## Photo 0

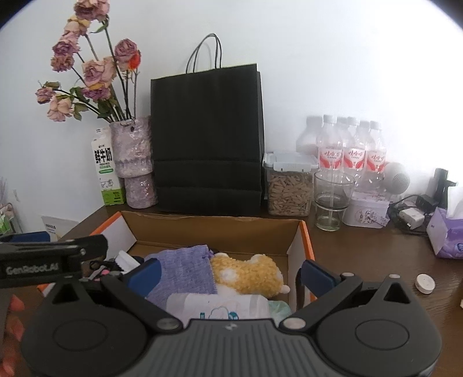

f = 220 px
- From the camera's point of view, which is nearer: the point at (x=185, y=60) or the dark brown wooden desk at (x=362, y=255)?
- The dark brown wooden desk at (x=362, y=255)
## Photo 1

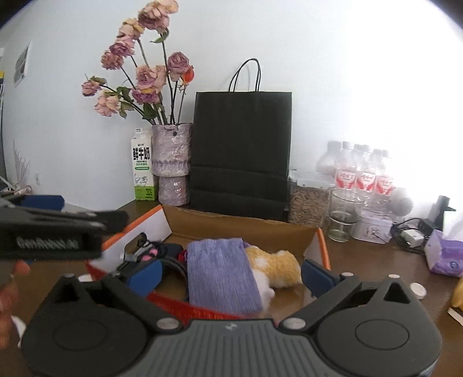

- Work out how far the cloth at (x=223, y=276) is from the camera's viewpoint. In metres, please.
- 0.285 metres
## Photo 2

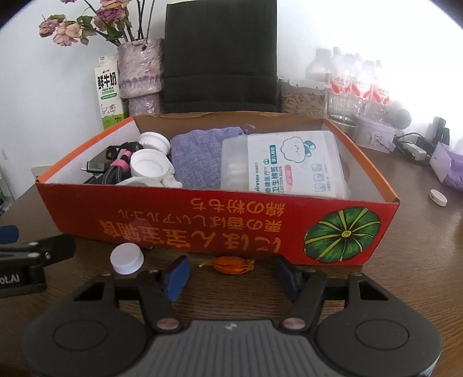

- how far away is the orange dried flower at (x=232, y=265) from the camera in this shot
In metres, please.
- 0.161 metres
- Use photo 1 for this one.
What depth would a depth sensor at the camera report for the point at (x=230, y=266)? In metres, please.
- 0.297 metres
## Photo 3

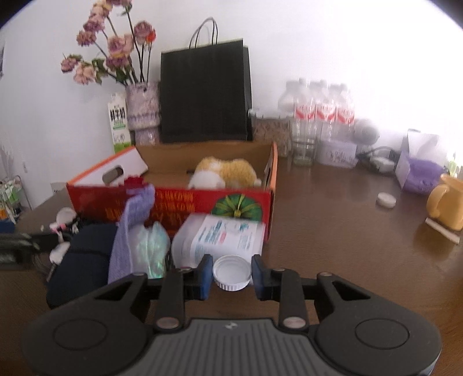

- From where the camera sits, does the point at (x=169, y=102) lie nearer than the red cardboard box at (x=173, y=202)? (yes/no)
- No
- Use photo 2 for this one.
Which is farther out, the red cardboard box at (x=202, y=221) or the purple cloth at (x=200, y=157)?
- The purple cloth
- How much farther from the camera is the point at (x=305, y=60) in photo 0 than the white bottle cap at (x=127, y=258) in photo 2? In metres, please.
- 0.245 metres
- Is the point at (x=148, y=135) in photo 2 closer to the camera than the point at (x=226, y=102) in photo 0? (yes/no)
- Yes
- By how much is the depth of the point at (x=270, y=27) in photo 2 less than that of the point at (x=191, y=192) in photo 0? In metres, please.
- 0.186 metres
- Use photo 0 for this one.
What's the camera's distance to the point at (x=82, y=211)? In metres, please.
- 0.781 metres
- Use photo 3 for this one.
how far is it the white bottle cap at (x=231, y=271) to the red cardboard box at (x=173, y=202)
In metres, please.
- 0.147 metres
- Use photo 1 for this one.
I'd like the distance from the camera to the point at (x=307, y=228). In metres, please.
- 0.382 metres
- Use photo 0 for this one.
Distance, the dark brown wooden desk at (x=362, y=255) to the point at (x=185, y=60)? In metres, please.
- 0.609 metres
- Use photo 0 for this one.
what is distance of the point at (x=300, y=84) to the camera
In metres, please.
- 0.440 metres
